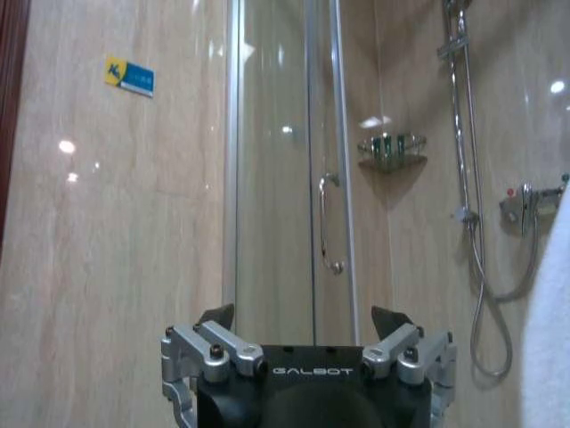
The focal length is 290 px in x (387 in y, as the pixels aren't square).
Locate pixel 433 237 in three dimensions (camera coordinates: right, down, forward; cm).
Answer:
(62.8, 6.8, 127.9)

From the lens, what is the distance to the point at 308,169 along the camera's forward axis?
664 millimetres

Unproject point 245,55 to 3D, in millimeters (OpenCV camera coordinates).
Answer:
(-163, -430, 1028)

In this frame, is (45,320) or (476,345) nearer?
(45,320)

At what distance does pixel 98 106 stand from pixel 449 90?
4.401ft

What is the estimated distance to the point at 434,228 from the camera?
128.3 centimetres

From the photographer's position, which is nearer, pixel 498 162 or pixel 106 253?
pixel 106 253

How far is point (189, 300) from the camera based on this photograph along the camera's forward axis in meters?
0.847

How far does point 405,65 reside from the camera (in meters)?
1.480

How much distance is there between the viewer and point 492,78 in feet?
3.818

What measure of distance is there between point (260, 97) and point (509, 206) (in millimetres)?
942

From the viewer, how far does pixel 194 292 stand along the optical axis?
0.860m

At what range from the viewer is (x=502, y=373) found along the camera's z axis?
1036 mm

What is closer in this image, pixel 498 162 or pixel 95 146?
pixel 95 146

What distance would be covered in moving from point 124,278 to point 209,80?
1.769 feet

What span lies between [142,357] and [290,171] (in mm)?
534

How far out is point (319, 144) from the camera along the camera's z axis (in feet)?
2.182
